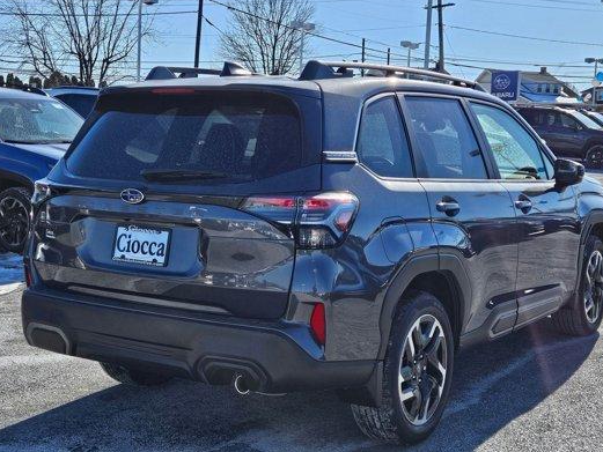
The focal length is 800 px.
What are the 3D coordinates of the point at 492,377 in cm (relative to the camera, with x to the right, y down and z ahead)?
(119, 94, 497)

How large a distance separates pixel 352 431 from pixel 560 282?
202cm

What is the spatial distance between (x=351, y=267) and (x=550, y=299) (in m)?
2.33

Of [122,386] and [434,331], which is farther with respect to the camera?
[122,386]

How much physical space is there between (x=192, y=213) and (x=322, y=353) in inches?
31.6

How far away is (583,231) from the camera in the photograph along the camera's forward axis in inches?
219

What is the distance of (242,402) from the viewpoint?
4.46 m

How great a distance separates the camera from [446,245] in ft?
12.7

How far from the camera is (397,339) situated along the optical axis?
3.64 m

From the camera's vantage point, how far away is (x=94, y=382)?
4770mm

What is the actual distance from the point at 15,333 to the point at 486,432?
11.3ft

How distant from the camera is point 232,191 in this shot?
11.0 ft

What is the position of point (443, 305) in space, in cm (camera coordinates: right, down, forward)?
(75, 42, 419)

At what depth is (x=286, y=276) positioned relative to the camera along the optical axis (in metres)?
3.24

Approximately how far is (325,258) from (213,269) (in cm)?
48

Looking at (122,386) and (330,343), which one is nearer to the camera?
(330,343)

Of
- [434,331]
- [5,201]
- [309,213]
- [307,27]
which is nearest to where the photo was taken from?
[309,213]

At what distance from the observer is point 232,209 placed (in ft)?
10.9

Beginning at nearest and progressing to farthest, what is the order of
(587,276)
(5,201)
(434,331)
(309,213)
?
(309,213) < (434,331) < (587,276) < (5,201)

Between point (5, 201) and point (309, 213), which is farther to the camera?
point (5, 201)

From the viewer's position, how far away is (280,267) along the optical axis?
10.6 ft

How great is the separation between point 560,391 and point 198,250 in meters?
2.52

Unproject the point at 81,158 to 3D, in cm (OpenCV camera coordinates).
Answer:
(-108, -33, 387)
